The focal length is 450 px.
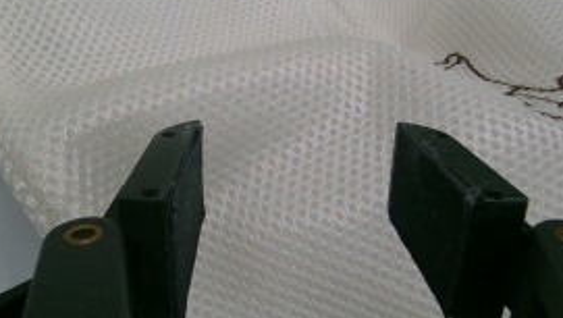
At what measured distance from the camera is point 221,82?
16.1cm

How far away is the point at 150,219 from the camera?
7.4 cm

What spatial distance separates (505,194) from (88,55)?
172 millimetres

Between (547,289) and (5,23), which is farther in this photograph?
(5,23)

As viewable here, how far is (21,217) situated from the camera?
0.160 meters

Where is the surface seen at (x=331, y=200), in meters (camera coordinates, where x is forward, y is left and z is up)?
(0.169, -0.018, -0.015)

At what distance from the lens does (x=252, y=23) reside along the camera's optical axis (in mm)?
232

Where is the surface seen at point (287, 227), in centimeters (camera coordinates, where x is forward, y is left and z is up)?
(16.4, -0.2, -2.5)

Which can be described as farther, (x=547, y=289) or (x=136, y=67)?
(x=136, y=67)

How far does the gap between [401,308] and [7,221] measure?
145mm

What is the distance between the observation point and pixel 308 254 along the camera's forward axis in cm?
16.3

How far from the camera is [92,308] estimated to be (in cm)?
5.5

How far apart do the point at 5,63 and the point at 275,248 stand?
12.9cm

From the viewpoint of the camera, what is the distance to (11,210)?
0.159 meters

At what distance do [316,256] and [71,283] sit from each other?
11.3 centimetres

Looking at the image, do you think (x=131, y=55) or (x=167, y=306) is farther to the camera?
(x=131, y=55)

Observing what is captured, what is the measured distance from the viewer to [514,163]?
176 millimetres
